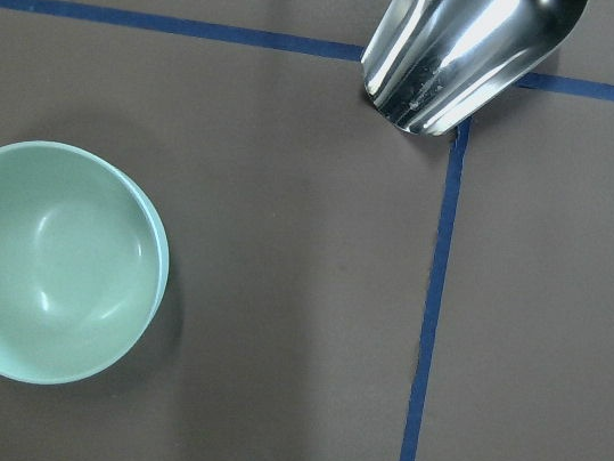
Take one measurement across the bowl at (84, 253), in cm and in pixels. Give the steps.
Physical size ≈ 13.3 cm
Edges: (84, 151), (84, 377)
Apparent size = 377 − 151 = 226 px
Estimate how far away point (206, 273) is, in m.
0.351
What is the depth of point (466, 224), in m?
0.345
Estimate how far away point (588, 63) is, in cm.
33.7
